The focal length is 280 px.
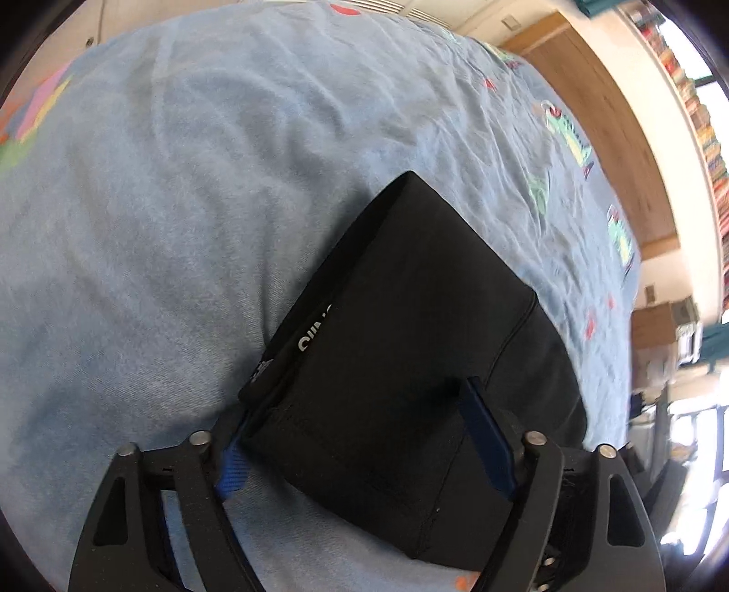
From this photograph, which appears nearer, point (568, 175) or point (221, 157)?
point (221, 157)

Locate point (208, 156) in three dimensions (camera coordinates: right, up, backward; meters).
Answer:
(-0.073, 0.070, -0.102)

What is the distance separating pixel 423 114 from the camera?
0.188m

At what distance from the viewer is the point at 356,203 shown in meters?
0.138

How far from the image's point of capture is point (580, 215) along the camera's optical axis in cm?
41.6

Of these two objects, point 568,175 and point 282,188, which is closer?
point 282,188

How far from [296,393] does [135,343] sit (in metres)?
0.066

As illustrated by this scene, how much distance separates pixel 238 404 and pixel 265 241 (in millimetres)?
67

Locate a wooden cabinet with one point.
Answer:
[588, 114]

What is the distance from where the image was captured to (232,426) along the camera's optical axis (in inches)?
3.14

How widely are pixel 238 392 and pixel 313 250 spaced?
69mm

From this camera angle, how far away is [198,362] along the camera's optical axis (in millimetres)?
91

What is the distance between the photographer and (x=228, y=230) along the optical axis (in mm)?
104

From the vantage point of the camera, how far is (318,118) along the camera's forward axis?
137 mm

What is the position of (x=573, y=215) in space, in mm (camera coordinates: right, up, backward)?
(367, 159, -373)

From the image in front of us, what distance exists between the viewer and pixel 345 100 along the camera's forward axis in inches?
5.90

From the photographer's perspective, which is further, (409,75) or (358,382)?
(409,75)

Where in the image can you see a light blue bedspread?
[182, 205]

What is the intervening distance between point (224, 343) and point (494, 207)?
0.728 feet
